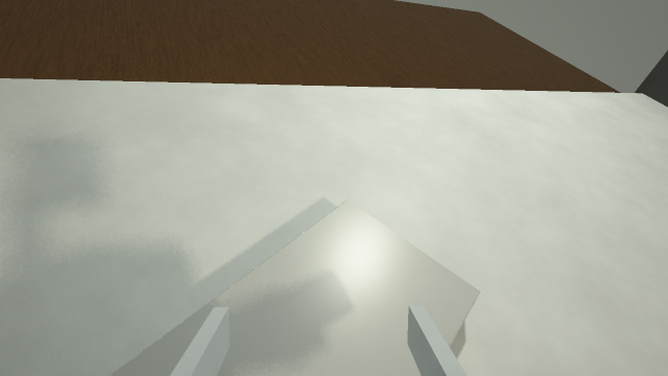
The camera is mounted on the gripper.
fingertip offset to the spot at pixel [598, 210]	Right by 25.4 cm, up by 0.6 cm, forward by 19.7 cm
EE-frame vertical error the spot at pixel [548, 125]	Up by 8.7 cm
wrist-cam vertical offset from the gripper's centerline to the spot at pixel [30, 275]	Up by 0.3 cm
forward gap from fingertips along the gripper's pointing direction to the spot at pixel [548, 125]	33.2 cm
